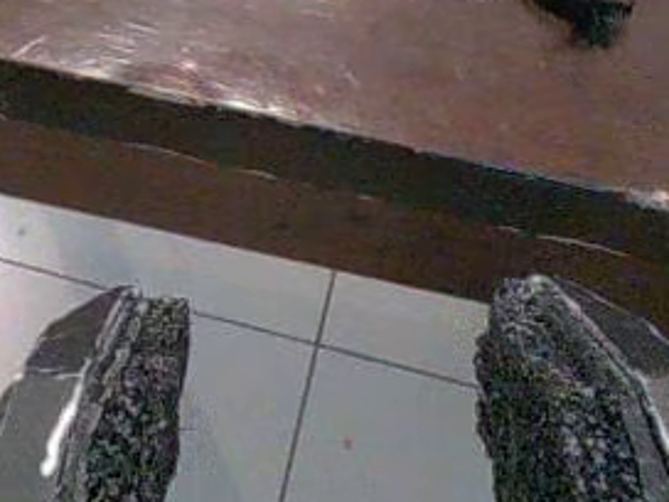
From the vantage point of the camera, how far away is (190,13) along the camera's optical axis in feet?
0.606

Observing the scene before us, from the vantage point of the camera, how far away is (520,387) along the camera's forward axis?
3.74 inches

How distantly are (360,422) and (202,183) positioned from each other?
717mm

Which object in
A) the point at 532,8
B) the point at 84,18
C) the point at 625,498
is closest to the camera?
the point at 625,498

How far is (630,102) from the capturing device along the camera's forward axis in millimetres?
192

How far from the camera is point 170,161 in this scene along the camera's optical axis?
190 mm

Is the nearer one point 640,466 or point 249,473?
point 640,466

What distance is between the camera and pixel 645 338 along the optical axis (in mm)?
91

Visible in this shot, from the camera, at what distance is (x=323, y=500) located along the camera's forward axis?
85.3 cm

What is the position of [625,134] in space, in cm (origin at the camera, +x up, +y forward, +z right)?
(2.1, 18.7, 5.3)

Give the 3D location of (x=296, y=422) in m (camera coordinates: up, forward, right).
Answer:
(-0.149, 0.883, -0.033)

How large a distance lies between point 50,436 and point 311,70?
117mm

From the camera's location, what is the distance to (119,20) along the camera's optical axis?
0.181m

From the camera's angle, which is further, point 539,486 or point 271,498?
point 271,498

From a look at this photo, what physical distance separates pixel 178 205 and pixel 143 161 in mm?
16

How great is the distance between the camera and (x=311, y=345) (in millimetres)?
923

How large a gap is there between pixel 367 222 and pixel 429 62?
3.3cm

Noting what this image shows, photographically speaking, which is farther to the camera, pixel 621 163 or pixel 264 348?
pixel 264 348

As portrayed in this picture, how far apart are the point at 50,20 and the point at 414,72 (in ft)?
0.223

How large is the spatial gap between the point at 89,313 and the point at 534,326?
0.043 m

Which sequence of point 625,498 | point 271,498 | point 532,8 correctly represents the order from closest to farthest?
point 625,498 → point 532,8 → point 271,498

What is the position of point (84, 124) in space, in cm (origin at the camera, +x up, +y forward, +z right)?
(2.4, 18.4, -4.7)

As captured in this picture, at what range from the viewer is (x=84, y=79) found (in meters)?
0.174
